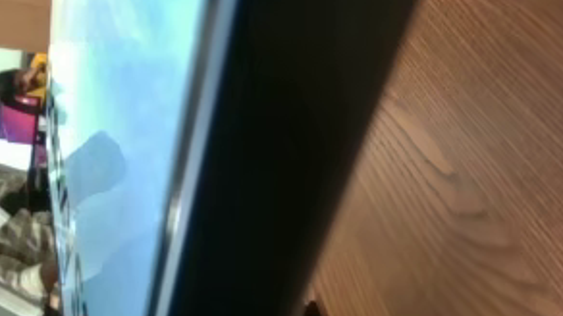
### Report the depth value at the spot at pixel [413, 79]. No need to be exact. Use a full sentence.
The distance between the lens and the spot at pixel [413, 79] is 52 cm.

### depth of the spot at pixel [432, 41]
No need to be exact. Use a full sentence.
The picture puts the spot at pixel [432, 41] at a depth of 51 cm.

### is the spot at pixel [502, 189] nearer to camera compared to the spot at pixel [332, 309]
yes

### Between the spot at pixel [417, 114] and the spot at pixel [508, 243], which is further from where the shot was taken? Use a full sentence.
Between the spot at pixel [508, 243] and the spot at pixel [417, 114], the greater distance from the camera belongs to the spot at pixel [417, 114].

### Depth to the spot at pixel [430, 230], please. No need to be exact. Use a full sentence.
The camera sees the spot at pixel [430, 230] at a depth of 48 cm.

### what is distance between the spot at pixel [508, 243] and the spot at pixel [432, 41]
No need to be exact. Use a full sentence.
Measured in 3D, the distance from the spot at pixel [508, 243] to the spot at pixel [432, 41] is 17 cm.

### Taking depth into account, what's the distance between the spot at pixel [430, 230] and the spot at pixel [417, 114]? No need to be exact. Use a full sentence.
The actual distance between the spot at pixel [430, 230] and the spot at pixel [417, 114] is close to 9 cm.

